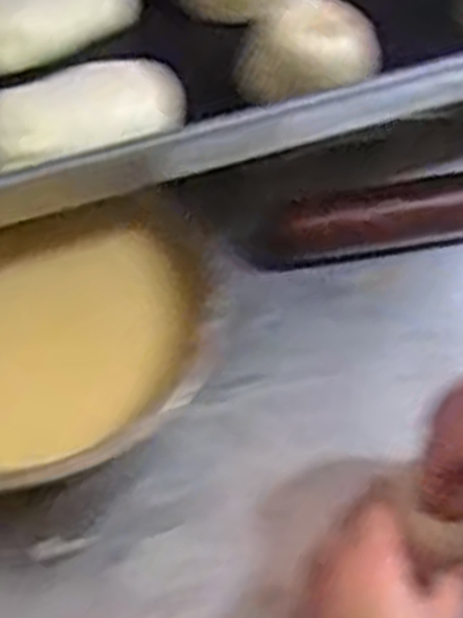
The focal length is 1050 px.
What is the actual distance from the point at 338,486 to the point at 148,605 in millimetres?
122

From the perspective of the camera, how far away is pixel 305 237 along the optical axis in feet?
2.189

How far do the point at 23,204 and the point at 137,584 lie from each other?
8.27 inches

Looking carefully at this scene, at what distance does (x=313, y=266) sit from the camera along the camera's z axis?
0.665 meters

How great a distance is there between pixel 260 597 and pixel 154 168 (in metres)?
0.230

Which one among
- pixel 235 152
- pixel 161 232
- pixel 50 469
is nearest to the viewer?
pixel 50 469

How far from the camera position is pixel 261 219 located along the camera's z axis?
66.3 centimetres

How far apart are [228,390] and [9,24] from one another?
236 millimetres

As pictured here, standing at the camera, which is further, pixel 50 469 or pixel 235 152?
pixel 235 152

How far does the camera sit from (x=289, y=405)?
0.609 meters

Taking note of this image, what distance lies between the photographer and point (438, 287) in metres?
0.668

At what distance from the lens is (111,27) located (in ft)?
1.986

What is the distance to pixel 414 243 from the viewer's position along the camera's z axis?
67.4 centimetres

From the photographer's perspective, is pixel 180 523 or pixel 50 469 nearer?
pixel 50 469

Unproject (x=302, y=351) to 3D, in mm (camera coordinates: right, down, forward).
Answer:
(43, 26, 634)

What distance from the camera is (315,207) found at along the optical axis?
2.192ft

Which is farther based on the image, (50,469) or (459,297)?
(459,297)

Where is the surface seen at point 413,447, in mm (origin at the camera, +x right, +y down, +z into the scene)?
(105, 80, 598)

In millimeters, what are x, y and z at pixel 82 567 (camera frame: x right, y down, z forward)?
(-79, 137, 551)

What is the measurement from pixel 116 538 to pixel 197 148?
211 mm

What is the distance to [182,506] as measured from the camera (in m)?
0.575

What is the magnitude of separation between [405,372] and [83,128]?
0.240 m

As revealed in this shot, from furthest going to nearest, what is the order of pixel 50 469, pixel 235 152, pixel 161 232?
1. pixel 161 232
2. pixel 235 152
3. pixel 50 469
